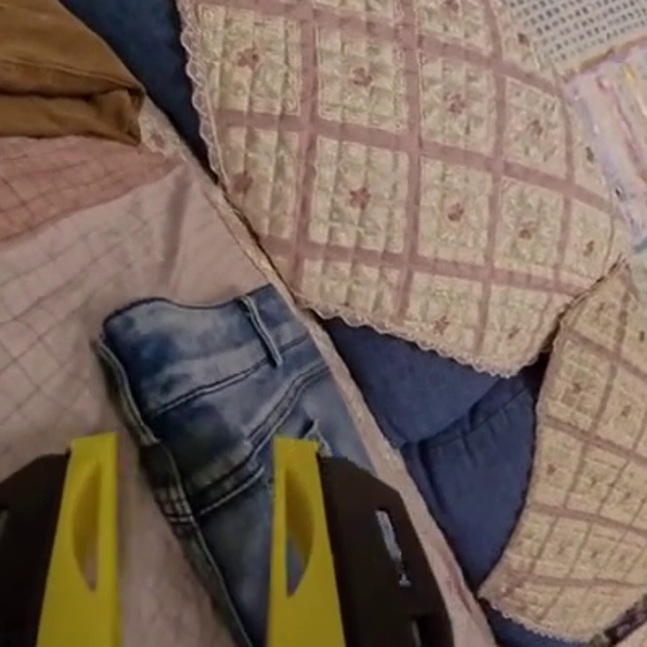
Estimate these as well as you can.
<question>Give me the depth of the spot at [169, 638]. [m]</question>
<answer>0.211 m</answer>
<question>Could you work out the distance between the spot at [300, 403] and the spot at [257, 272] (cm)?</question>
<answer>25.7 cm</answer>
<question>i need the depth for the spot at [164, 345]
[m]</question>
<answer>0.300 m</answer>
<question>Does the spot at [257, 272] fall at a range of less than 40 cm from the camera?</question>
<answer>Nope</answer>
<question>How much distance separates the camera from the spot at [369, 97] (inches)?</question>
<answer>29.6 in</answer>
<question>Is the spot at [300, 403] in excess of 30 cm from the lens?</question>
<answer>Yep</answer>
